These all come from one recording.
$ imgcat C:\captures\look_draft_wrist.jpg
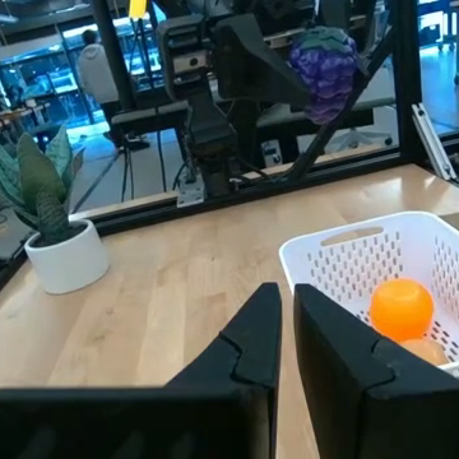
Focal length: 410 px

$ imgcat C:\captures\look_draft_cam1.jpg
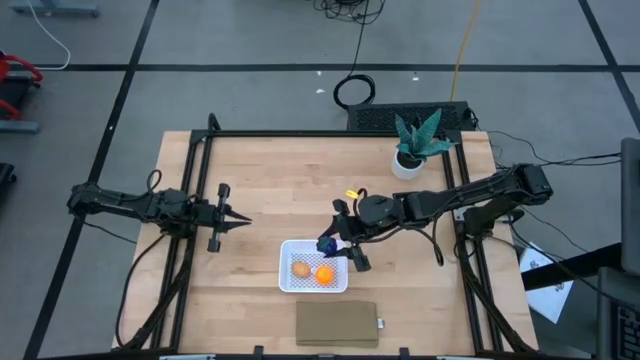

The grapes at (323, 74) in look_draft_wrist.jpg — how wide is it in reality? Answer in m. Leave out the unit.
0.04
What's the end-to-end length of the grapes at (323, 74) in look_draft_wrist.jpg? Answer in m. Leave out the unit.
0.06
